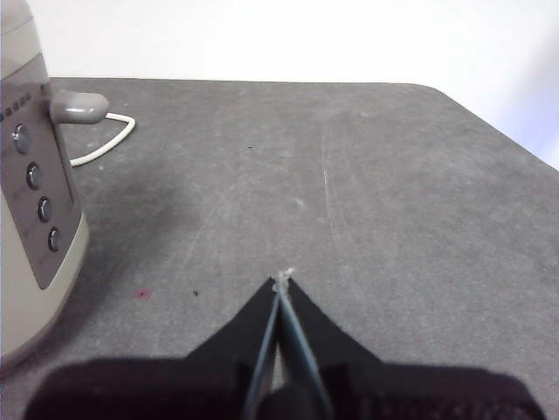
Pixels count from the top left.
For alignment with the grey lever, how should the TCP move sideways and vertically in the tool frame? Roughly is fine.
left by 120 millimeters; up by 45 millimeters
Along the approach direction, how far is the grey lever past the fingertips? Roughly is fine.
112 millimeters
